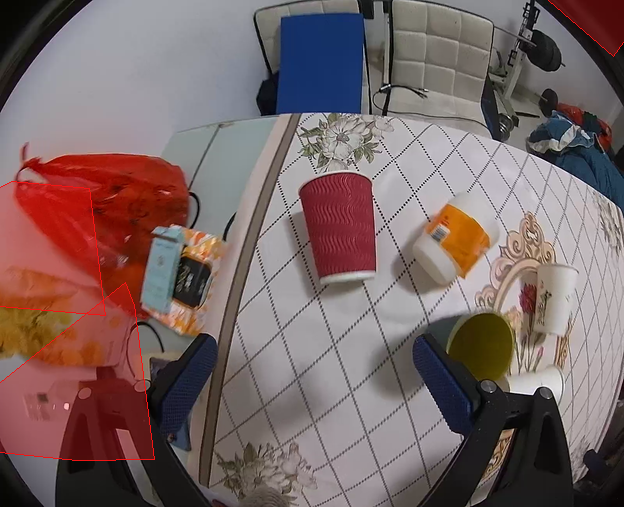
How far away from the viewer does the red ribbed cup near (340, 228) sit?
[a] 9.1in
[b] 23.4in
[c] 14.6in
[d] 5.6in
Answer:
a
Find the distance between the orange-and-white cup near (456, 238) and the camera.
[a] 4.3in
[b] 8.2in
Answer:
b
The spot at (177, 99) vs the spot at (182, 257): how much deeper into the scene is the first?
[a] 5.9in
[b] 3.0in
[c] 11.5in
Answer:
a
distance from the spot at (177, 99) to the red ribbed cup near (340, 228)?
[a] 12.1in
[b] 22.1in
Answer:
b
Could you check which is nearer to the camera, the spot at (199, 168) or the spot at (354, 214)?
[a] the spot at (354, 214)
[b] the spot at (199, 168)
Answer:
a
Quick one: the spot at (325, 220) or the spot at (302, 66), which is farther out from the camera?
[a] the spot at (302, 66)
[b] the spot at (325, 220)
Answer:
a
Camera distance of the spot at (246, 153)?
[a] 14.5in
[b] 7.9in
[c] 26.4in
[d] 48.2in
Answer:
a
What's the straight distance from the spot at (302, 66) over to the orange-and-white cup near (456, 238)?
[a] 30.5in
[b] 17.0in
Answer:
a
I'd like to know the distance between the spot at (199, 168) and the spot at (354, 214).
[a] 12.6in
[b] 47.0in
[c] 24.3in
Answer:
a
